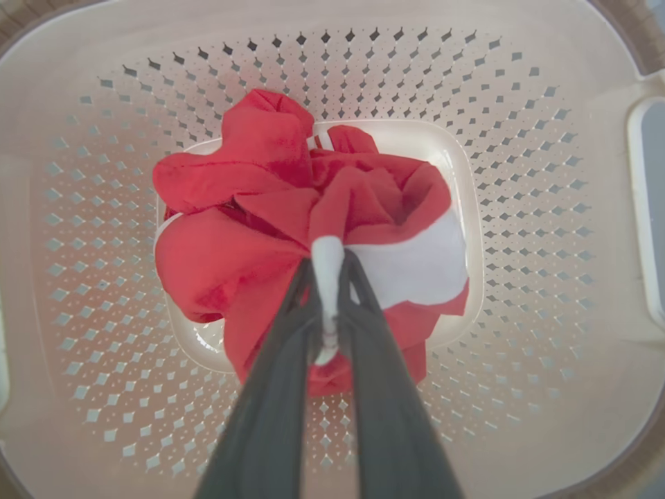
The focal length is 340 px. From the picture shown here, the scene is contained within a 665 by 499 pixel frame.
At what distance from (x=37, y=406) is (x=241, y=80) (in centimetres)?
19.3

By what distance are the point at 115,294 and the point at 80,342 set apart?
3.5 cm

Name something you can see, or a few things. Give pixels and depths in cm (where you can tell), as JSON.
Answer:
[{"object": "basket", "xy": [519, 139], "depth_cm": 22.6}, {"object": "red clothes", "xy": [257, 229]}]

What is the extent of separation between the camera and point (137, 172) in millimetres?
212

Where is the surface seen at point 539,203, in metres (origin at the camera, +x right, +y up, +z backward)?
(0.140, 0.031, -0.226)

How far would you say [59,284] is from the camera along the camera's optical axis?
0.546 ft

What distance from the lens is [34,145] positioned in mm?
151

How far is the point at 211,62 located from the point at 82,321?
0.15m

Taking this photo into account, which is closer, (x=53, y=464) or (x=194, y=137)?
(x=53, y=464)

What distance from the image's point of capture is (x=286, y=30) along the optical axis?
168 mm

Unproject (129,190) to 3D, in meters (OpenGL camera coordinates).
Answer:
(-0.125, 0.037, -0.209)

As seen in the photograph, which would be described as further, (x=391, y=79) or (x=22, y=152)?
(x=391, y=79)

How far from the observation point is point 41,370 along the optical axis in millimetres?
149

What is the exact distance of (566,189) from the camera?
20.3 centimetres

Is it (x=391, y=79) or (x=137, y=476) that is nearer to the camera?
(x=137, y=476)

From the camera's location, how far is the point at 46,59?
0.14 m

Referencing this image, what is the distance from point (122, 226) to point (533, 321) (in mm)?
275

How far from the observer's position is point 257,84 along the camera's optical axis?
0.21m
